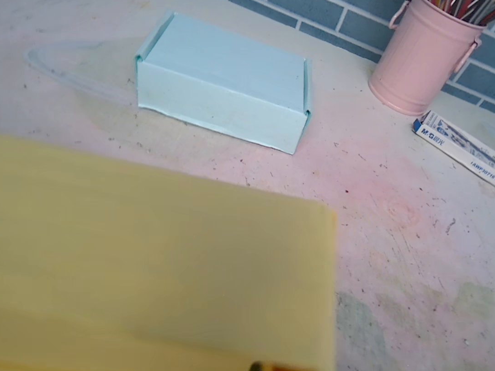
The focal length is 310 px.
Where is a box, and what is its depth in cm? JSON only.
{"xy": [225, 82], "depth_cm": 27.2}
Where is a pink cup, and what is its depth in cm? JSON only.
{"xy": [432, 44], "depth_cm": 36.5}
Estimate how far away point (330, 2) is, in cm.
49.2
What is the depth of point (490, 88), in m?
0.532
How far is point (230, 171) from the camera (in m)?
0.266
